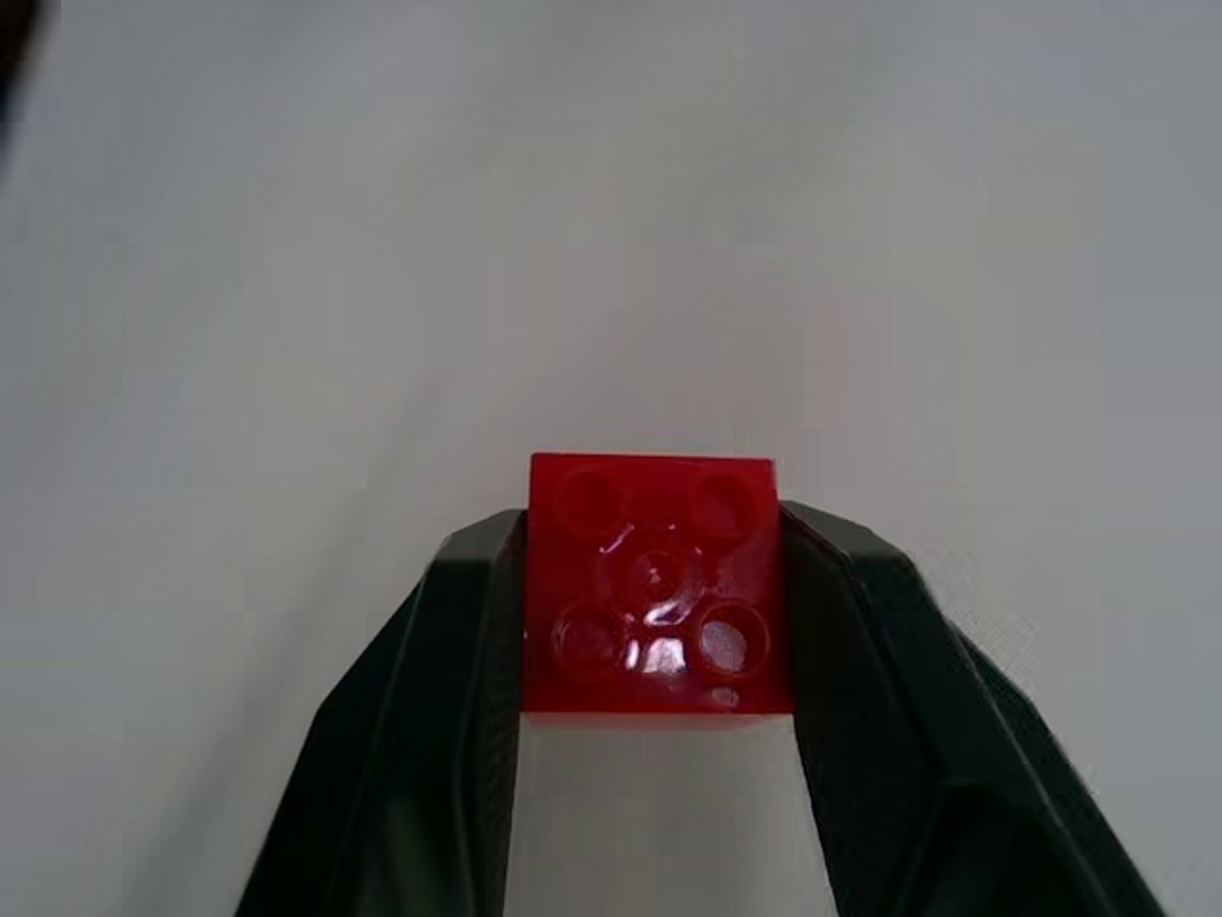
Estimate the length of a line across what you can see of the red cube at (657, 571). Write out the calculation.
Actual span ≈ 3.0 cm
Edge pixels: (656, 714), (659, 458)
Span in pixels = sqrt((659 - 656)^2 + (714 - 458)^2) = 256 px
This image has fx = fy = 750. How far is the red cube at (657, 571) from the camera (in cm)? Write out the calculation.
Depth = focal length * actual span / span in pixels = 750 * 3.0 / 256 = 8.8 cm
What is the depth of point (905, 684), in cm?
6.1
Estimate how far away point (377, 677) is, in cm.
6.5
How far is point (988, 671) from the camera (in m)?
0.063
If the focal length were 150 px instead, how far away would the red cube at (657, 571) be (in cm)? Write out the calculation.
Depth = focal length * actual span / span in pixels = 150 * 3.0 / 256 = 1.8 cm
